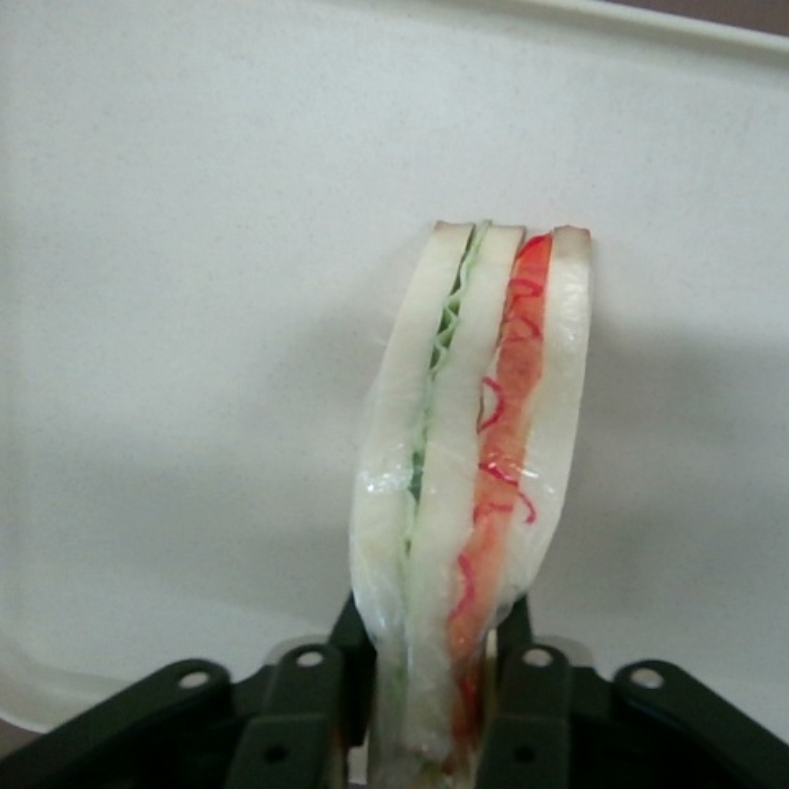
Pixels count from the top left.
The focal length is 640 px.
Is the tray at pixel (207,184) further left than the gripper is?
Yes
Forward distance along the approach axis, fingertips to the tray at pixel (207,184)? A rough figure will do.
4 cm
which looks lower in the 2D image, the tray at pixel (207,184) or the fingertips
The fingertips
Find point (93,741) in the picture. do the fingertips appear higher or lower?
Higher
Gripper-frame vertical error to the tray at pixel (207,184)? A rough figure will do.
11 cm up
